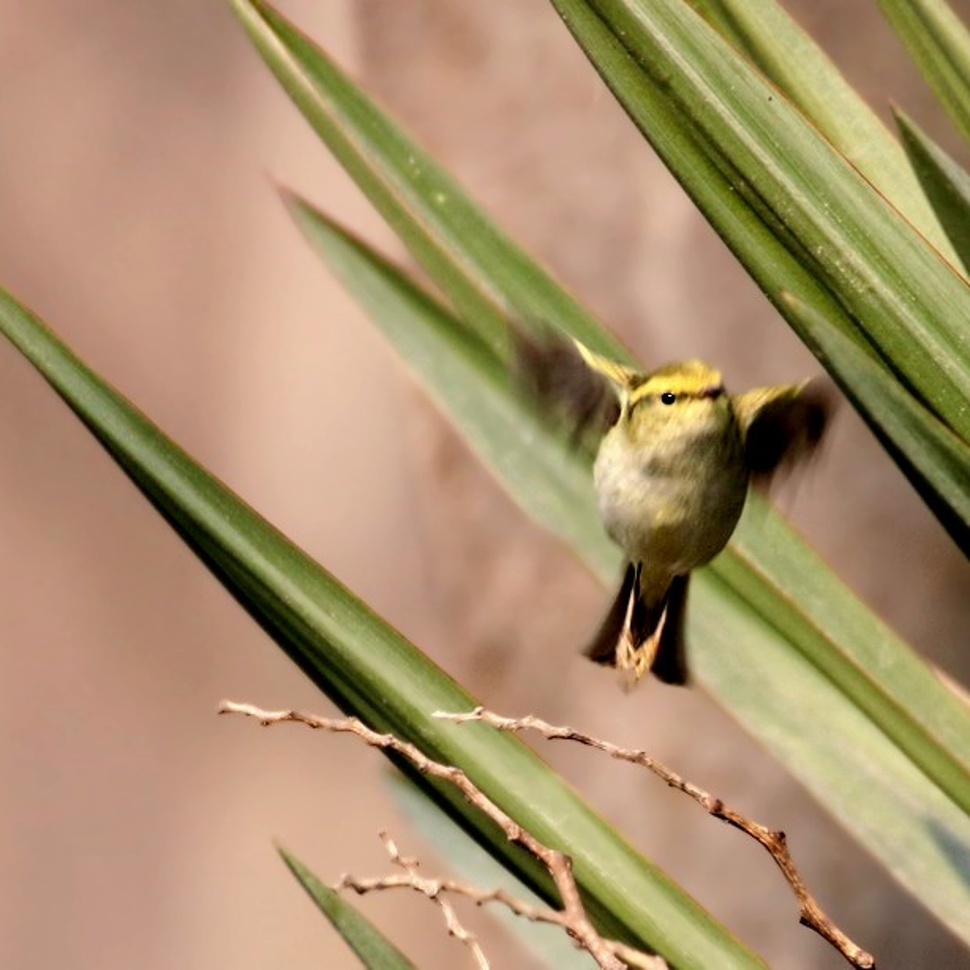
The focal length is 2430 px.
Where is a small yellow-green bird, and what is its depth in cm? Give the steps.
Pixel: (669, 479)
Opposite edges: (654, 673), (681, 362)
Apparent size = sqrt((681 - 654)^2 + (673 - 362)^2) = 312 px
Actual size: about 8.3 cm
Depth = focal length * actual size / apparent size = 2430 * 8.3 / 312 = 64.6 cm
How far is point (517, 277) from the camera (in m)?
0.729
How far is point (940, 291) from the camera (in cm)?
58.5
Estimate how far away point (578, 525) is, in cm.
77.3
